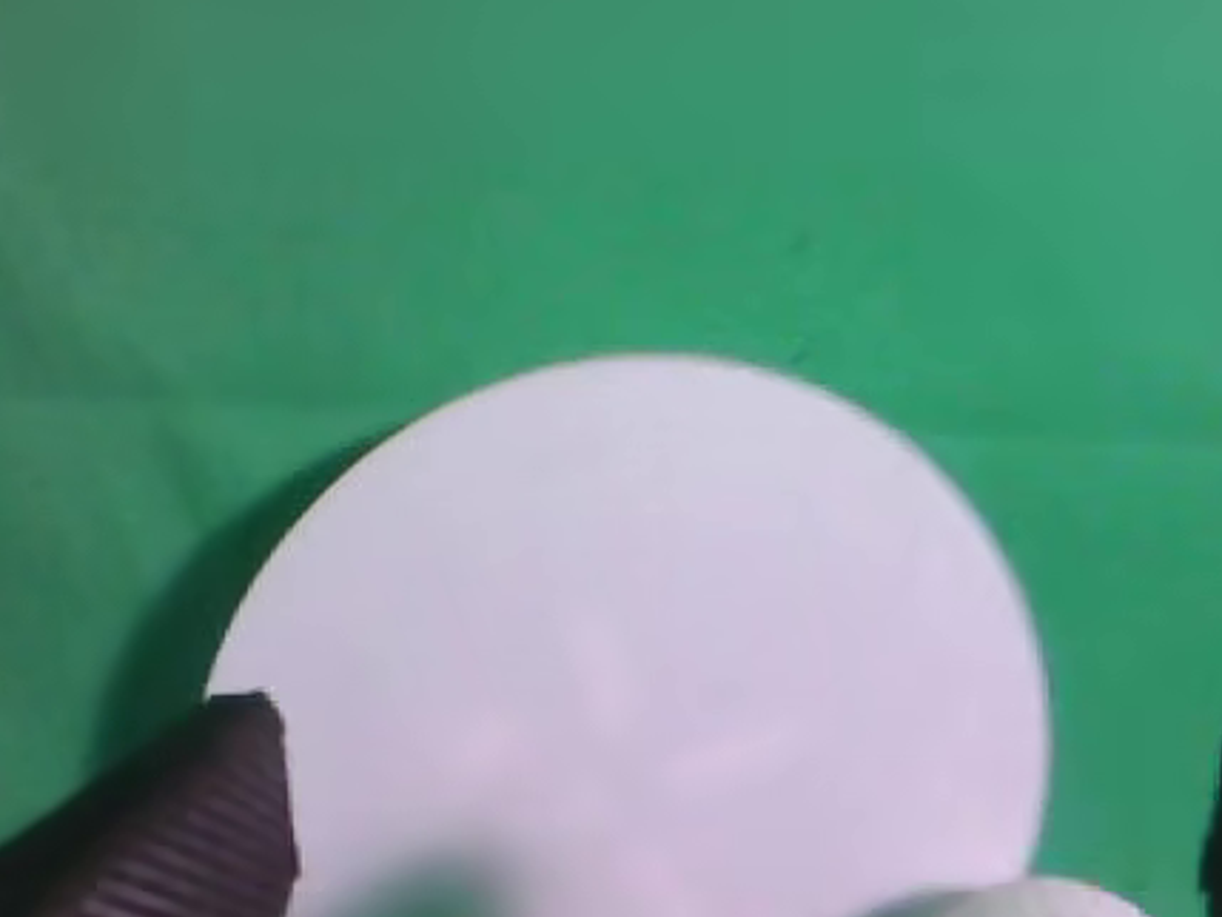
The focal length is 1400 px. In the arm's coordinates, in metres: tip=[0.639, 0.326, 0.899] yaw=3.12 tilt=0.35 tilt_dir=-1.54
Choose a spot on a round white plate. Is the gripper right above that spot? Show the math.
Round white plate: pixel (636, 739)
Where the gripper would land: (763, 648)
Error right in the picture: about -0.019 m
Error up in the picture: about -0.012 m
Picture right, in the arm's axes = (cos(yaw), sin(yaw)) = (cos(3.12), sin(3.12)) = (-1.000, 0.022)
Picture up, in the arm's axes = (-sin(yaw), cos(yaw)) = (-0.022, -1.000)
Move = error right * picture right + error up * picture up = -0.019 * (-1.000, 0.022) + (-0.012) * (-0.022, -1.000) = (0.019, 0.012) m
Target = tip + move = (0.639, 0.326) + (0.019, 0.012) = (0.658, 0.338) m
Length of the move = sqrt(0.019^2 + 0.012^2) = 0.022 m
Lined up (within 0.02 m)? 0.022 >= 0.02, so no
